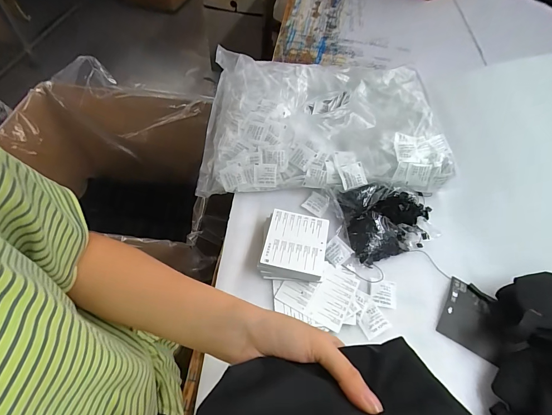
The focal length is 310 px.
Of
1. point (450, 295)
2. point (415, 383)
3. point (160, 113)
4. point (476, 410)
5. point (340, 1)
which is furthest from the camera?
point (340, 1)

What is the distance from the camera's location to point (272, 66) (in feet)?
2.304

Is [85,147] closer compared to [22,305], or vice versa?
[22,305]

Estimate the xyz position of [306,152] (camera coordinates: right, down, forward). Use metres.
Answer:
(0.053, -0.096, 0.547)

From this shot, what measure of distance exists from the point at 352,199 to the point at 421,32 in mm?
975

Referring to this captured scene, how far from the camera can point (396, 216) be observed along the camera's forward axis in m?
0.503

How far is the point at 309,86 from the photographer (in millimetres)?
672

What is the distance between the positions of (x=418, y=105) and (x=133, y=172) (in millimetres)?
934

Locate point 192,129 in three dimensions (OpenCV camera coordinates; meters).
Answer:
(-0.263, -0.245, 0.974)

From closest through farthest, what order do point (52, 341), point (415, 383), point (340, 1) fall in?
point (52, 341) → point (415, 383) → point (340, 1)

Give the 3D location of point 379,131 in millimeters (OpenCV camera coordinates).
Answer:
(195, -143, 584)

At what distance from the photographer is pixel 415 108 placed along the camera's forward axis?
64.1 centimetres

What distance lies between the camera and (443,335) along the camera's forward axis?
44.2cm

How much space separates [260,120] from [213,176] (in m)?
0.137

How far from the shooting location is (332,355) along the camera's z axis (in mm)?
237

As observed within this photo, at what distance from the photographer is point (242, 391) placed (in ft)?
0.710

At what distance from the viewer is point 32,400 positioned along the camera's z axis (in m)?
0.181

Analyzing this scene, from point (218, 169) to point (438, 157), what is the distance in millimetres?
394

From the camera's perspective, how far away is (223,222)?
732mm

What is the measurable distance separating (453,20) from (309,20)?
53.2cm

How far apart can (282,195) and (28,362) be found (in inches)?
16.81

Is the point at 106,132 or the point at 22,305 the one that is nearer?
the point at 22,305
